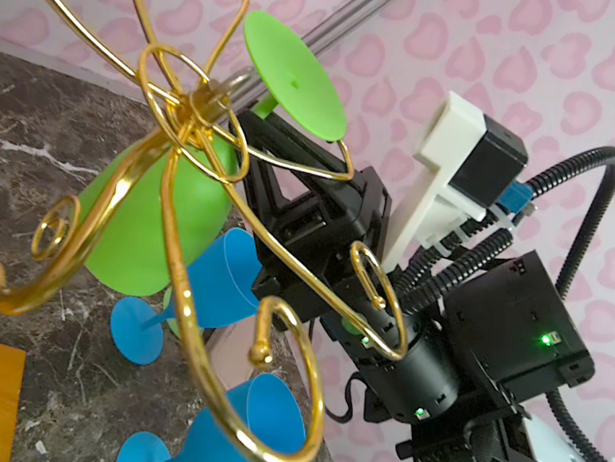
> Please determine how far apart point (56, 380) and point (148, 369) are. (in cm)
11.4 cm
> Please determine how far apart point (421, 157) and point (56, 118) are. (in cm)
49.7 cm
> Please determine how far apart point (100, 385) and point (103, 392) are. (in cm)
0.7 cm
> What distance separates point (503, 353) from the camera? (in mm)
284 mm
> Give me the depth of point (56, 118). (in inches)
22.5 in
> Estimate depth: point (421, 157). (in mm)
243 mm
